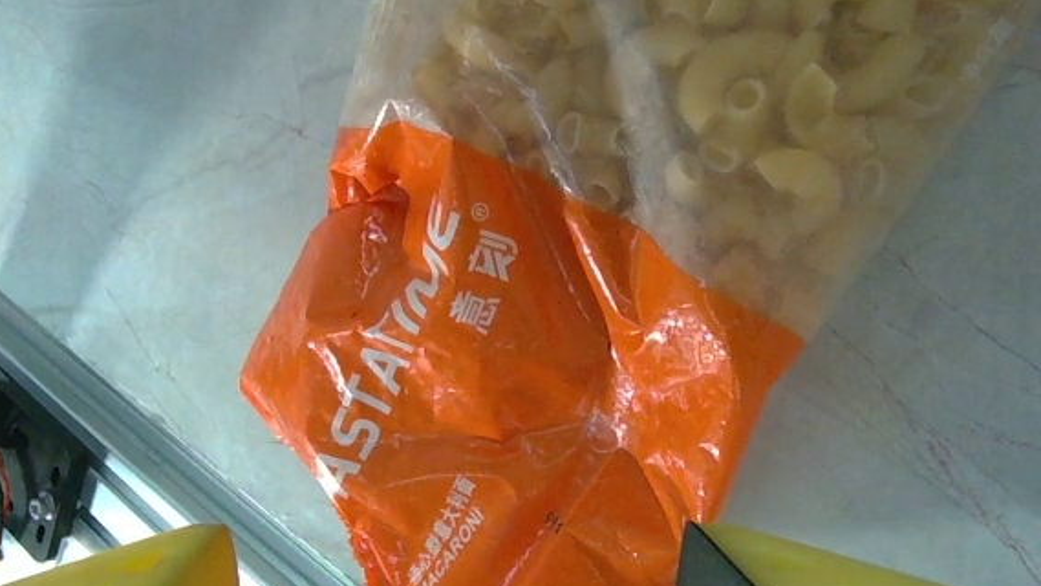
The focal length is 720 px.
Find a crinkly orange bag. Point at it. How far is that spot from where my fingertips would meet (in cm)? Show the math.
Where the fingertips would meet: pixel (458, 563), depth: about 9.3 cm
Crinkly orange bag: pixel (661, 83), depth: about 16.0 cm
Forward = object depth - fingertip depth = 16.0 - 9.3 = 6.7 cm
Right of the fingertips: about 4.6 cm
Down from the fingertips: about -8.2 cm
Straight-line distance = sqrt(forward^2 + right^2 + down^2) = sqrt(6.7^2 + 4.6^2 + (-8.2)^2) = 11.5 cm
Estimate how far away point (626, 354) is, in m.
0.181
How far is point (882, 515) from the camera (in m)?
0.185
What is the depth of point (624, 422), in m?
0.188
